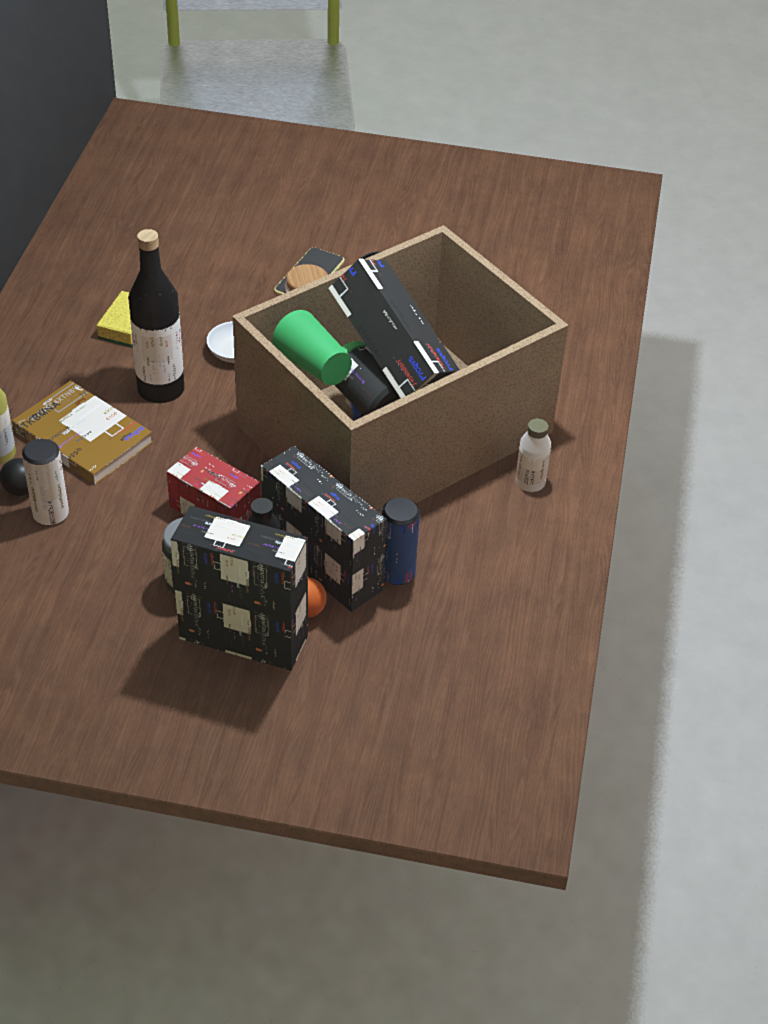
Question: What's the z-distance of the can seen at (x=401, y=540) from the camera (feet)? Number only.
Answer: 7.4

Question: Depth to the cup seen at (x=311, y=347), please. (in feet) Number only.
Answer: 7.7

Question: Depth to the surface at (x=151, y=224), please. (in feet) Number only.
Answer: 9.6

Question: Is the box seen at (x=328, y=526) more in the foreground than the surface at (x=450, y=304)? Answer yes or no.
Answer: yes

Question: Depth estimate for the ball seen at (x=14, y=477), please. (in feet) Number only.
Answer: 7.9

